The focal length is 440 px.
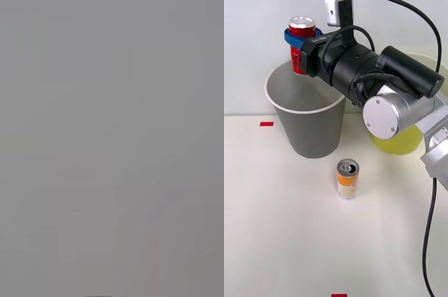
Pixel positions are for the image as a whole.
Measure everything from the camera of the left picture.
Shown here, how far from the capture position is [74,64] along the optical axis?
0.704ft

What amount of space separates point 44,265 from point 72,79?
118mm

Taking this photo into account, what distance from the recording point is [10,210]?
0.274 m

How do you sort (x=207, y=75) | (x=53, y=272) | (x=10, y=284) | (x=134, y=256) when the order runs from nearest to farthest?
(x=207, y=75)
(x=134, y=256)
(x=53, y=272)
(x=10, y=284)

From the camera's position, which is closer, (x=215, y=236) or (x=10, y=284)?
(x=215, y=236)

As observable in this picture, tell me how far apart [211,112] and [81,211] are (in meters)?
0.091

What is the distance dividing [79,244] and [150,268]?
4.7 cm

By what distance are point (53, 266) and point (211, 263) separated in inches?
4.26

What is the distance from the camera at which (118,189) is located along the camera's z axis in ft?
0.705

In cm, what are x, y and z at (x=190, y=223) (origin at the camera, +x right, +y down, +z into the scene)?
(3.5, 3.4, 19.5)

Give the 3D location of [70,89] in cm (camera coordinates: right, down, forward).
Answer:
(-2.0, -2.7, 21.9)

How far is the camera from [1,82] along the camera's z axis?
25.1 centimetres

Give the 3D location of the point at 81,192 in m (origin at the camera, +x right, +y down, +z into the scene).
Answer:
(-0.016, 0.024, 0.230)

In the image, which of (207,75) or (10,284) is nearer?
(207,75)

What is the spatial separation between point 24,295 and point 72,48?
0.563 feet

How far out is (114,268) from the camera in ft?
0.748

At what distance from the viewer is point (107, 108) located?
0.685 ft

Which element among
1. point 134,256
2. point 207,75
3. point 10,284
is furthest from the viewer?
point 10,284

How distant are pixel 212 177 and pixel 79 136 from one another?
7.2cm

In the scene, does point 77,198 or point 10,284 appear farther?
point 10,284

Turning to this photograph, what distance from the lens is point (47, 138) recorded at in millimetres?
237

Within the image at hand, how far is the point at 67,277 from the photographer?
0.255 metres

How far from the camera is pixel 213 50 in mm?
175
